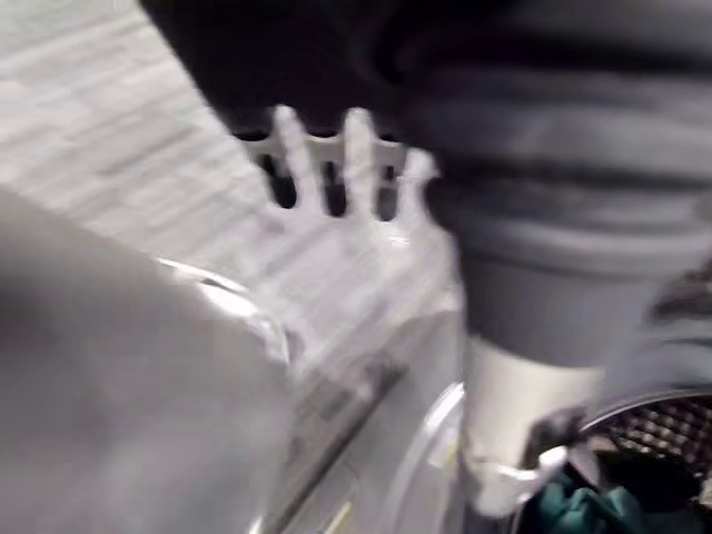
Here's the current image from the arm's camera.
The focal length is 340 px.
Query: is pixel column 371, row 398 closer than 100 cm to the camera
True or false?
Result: true
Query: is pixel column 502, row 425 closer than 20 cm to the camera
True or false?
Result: true
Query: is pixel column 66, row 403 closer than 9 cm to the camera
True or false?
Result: false
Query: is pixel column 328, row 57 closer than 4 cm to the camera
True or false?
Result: false
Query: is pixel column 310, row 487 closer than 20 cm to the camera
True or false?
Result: false
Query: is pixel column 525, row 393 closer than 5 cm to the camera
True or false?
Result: false
